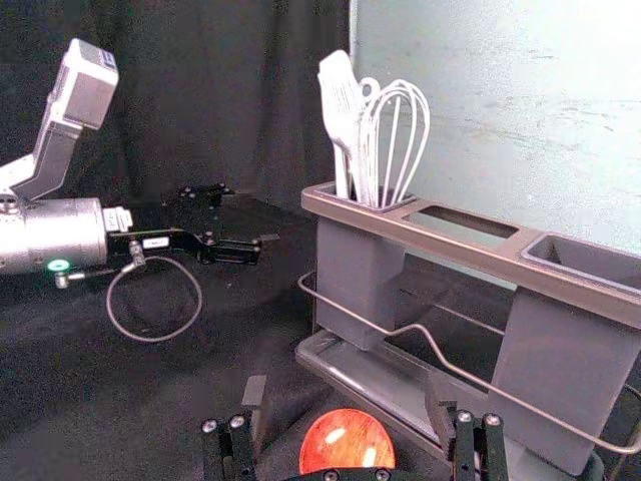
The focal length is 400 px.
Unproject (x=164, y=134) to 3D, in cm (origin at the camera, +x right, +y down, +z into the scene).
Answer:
(-29.8, -20.6, 75.7)

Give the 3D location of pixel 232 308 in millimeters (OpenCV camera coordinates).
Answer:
(-95, 73, 433)

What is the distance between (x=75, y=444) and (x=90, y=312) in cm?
16.7

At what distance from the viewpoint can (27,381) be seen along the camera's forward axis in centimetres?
33.1

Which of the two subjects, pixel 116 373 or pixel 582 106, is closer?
pixel 116 373

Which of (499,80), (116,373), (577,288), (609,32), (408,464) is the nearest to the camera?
(577,288)

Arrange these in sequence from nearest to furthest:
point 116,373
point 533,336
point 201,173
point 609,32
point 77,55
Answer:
point 533,336 → point 77,55 → point 116,373 → point 609,32 → point 201,173

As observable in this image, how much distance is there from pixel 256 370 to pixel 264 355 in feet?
0.065

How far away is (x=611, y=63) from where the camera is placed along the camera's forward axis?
585mm

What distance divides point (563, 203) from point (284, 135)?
1.845 feet

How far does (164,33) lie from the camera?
68.9 cm

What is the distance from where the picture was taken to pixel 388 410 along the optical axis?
0.296 meters

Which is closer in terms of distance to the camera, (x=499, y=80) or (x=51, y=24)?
(x=51, y=24)

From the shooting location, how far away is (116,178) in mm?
720

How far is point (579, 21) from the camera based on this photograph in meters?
0.594

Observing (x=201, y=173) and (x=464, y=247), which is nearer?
(x=464, y=247)

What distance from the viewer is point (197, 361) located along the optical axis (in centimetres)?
35.7

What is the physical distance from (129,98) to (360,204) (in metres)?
0.614

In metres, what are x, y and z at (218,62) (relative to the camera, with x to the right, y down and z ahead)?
(-0.193, -0.343, 0.752)

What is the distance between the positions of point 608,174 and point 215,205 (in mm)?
614

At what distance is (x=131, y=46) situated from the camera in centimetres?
67.2

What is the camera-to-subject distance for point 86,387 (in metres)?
0.326

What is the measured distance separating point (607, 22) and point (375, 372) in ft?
2.030
